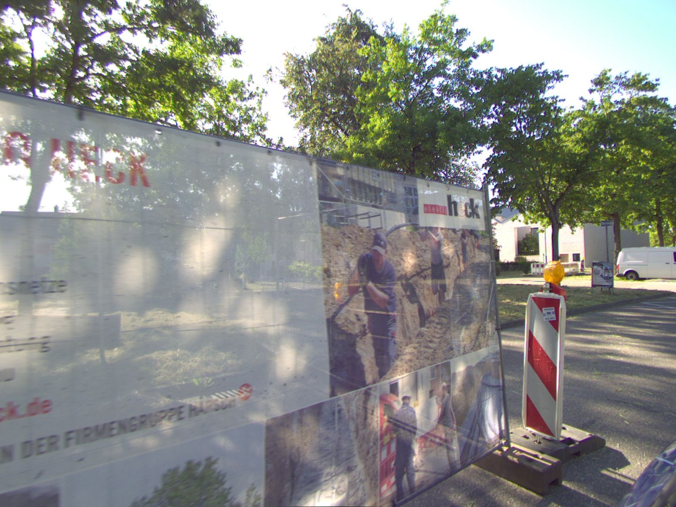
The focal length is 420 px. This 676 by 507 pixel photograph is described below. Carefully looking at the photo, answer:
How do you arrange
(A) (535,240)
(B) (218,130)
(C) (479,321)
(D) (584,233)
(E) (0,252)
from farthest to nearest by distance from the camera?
(A) (535,240) → (D) (584,233) → (C) (479,321) → (B) (218,130) → (E) (0,252)

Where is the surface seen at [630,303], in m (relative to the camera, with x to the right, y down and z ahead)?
(9.15, 1.51, 13.28)

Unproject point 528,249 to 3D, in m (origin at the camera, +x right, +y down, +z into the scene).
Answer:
(29.17, -0.62, 64.61)

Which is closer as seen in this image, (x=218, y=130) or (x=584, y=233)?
(x=218, y=130)

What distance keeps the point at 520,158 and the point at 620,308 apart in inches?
254

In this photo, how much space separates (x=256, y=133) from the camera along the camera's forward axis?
1.64 metres

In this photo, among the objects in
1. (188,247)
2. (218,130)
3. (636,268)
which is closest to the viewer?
(188,247)

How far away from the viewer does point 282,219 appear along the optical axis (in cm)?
183

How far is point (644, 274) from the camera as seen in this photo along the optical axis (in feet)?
85.9

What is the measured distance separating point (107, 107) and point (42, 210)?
36 cm

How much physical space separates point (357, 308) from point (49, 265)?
6752mm

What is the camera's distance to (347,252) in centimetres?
195

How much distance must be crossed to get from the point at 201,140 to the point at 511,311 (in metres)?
10.1

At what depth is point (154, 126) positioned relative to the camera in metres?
1.31

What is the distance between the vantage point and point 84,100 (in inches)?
50.5

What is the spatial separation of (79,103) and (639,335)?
9.26m

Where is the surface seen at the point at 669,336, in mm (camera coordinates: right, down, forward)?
(5855, 1414, 7503)

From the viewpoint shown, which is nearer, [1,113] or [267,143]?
[1,113]

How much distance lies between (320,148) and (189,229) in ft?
2.36

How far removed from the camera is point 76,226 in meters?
1.21

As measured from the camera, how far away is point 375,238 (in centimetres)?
205

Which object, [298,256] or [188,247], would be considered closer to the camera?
[188,247]

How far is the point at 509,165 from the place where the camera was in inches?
617
